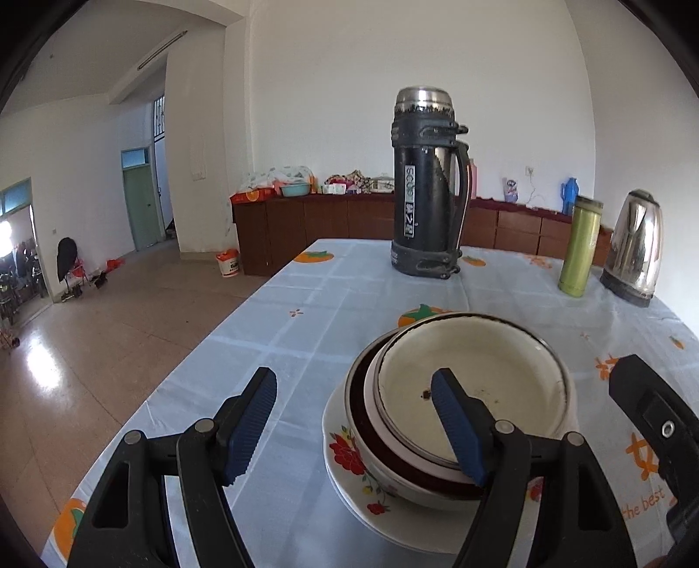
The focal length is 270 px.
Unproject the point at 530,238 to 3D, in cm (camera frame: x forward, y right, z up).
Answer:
(179.0, 143.8, 50.5)

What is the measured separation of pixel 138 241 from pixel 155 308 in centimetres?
360.3

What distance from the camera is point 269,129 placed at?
231.8 centimetres

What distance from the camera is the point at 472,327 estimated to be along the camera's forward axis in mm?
161

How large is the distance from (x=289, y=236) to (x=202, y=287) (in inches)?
42.31

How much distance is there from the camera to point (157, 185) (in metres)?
4.28

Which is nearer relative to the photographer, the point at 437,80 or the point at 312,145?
the point at 437,80

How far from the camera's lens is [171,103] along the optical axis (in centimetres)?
230.6

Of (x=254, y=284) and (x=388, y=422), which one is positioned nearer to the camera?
(x=388, y=422)

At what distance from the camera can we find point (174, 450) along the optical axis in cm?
6.1

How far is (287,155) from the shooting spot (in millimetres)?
2415

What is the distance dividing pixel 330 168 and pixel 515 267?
2309mm

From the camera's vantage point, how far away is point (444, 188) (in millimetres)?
385

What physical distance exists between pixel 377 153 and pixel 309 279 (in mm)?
2203

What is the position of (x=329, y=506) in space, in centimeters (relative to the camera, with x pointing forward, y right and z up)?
(13.7, -1.5, -13.3)

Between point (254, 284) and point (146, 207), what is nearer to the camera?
point (254, 284)

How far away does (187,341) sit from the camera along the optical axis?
165.1 centimetres

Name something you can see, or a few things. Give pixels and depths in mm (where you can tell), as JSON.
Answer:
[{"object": "green flask", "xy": [581, 249]}, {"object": "top bowl", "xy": [472, 385], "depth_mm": 153}, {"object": "brown sideboard", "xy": [327, 223], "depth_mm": 2225}, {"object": "steel kettle", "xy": [634, 249]}, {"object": "tall black thermos", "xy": [426, 184], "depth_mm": 384}]
